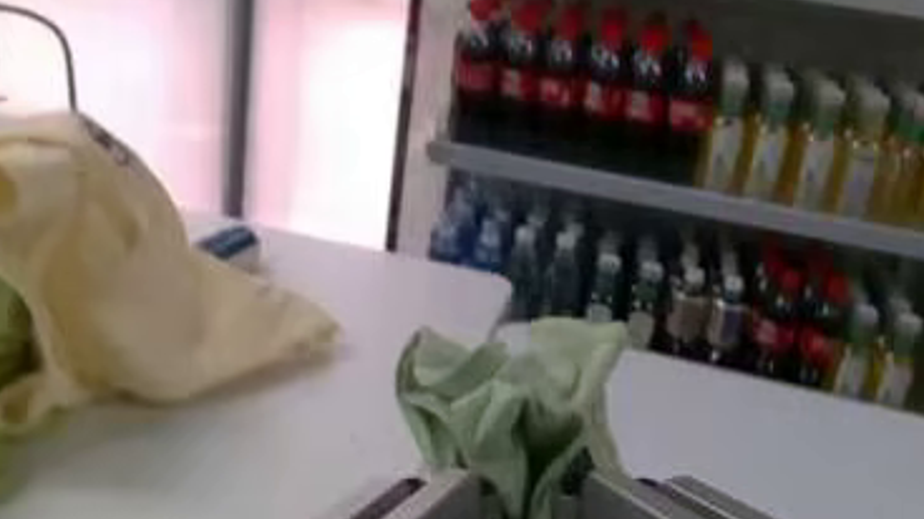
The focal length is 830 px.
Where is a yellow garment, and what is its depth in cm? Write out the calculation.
Position in the image: (91, 273)
Edge pixels: (42, 113), (179, 402)
Span in the image = √((179 - 42)² + (402 - 113)²) = 320 px
Physical span ≈ 17.5 cm
Depth = focal length · physical span / span in the image = 830 · 17.5 / 320 = 45.4 cm
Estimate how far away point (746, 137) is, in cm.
133.9
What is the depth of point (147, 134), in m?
2.283
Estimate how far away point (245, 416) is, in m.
0.486
